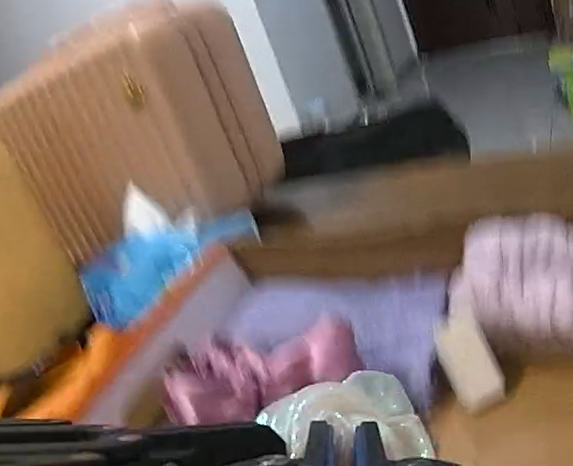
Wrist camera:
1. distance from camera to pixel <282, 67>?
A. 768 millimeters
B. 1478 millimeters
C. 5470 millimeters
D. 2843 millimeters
D
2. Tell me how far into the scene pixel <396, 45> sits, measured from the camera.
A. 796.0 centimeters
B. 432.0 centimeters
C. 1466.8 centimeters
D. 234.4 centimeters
B
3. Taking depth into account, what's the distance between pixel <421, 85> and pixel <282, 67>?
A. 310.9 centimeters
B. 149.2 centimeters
B
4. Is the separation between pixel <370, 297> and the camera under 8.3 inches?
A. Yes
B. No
B
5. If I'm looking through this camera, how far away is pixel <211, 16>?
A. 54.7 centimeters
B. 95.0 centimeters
A
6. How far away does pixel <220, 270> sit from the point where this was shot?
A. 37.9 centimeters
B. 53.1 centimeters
A
